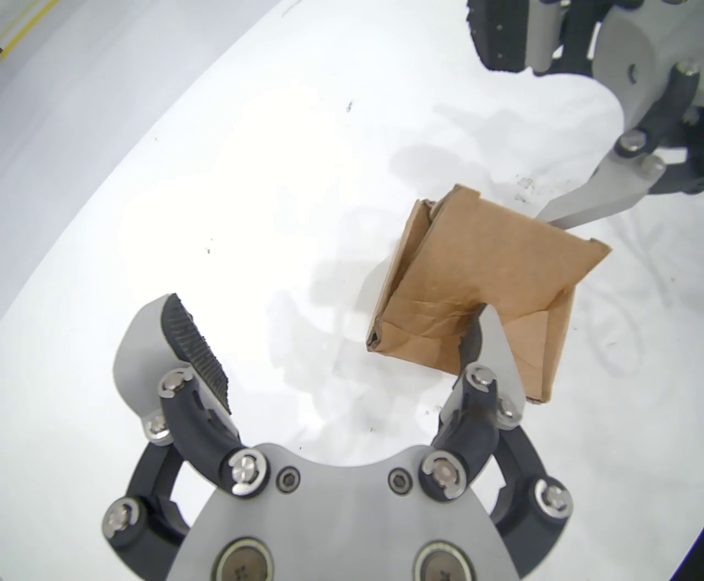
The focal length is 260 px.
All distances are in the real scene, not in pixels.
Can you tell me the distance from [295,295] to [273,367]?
5.8cm

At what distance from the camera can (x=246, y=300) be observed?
0.209 meters

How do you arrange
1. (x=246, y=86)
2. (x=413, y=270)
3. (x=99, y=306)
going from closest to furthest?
(x=413, y=270), (x=99, y=306), (x=246, y=86)

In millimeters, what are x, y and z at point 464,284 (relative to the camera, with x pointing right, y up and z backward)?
(54, 5, -116)

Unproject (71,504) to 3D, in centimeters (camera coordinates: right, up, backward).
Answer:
(-22.3, -17.3, -19.1)

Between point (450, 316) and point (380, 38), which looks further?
point (380, 38)

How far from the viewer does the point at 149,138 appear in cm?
23.7

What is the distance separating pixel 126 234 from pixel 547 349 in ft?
1.025

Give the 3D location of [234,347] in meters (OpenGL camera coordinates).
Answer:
(-0.084, -0.041, -0.204)

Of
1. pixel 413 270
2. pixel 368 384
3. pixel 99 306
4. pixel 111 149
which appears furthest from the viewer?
pixel 111 149

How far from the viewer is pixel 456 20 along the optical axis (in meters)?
0.238

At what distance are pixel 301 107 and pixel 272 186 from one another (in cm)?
8.2

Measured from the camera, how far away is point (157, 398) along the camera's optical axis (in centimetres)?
7.4

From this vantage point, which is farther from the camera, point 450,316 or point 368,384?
point 368,384

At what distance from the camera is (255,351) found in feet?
0.663

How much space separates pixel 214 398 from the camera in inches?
3.16

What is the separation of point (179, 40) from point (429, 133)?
1.553 metres

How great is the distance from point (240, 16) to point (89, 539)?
172.8 centimetres

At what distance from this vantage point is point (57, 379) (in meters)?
0.207

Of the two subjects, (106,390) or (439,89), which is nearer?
(106,390)

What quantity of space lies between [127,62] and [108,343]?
1.608 m

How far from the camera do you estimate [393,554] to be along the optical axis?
45mm

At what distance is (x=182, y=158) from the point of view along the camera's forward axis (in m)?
0.231
